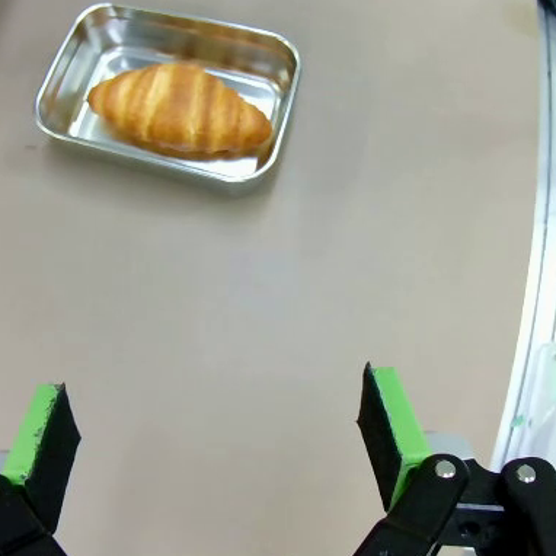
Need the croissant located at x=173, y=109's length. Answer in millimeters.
about 136 mm

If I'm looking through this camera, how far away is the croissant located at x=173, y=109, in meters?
about 0.391 m

